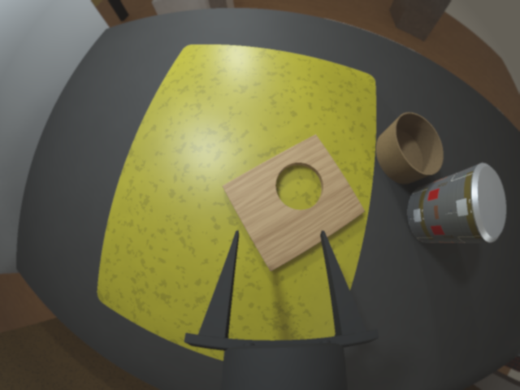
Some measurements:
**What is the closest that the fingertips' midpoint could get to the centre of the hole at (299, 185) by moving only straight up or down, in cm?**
about 5 centimetres

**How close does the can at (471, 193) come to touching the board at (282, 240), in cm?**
about 6 centimetres

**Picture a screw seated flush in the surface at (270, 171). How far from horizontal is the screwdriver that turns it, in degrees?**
about 90 degrees

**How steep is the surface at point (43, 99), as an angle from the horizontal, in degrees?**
about 90 degrees

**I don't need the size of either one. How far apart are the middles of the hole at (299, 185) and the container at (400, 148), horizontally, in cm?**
about 15 centimetres

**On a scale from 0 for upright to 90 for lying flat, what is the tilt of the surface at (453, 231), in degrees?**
about 0 degrees

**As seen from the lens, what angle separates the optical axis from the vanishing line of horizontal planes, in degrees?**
about 79 degrees

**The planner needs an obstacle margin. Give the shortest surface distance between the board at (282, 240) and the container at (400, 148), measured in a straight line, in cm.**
about 6 centimetres

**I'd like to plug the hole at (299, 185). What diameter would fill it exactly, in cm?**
about 5 centimetres

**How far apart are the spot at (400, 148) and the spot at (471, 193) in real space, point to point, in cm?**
about 13 centimetres

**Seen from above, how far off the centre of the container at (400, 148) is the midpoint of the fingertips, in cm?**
about 19 centimetres

